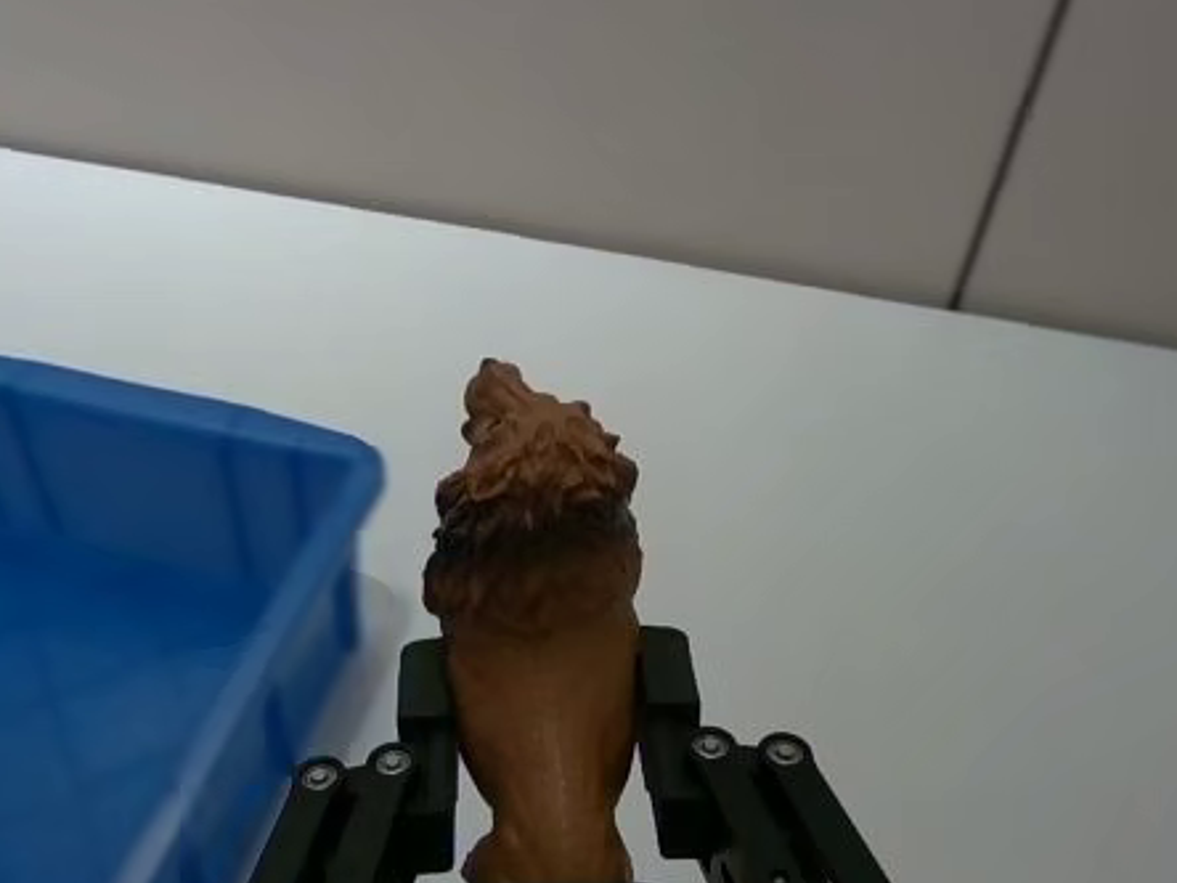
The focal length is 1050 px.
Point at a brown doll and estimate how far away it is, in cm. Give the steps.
Pixel: (534, 627)
Edge pixels: (440, 624), (636, 630)
Span in pixels = sqrt((636 - 440)**2 + (630 - 624)**2) = 196 px
True span ~ 3.1 cm
Depth = focal length * true span / span in pixels = 1050 * 3.1 / 196 = 16.6 cm
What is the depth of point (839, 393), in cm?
45.5
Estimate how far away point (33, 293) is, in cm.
48.7
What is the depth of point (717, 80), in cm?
47.4
